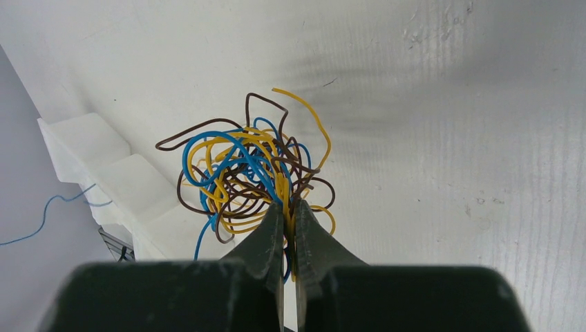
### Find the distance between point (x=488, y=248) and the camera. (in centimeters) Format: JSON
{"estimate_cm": 20.7}

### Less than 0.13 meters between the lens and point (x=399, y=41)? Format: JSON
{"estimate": false}

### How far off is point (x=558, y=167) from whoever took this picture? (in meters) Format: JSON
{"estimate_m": 0.162}

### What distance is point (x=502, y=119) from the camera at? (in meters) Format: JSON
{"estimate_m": 0.168}

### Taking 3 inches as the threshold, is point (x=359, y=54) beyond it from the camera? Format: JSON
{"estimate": true}

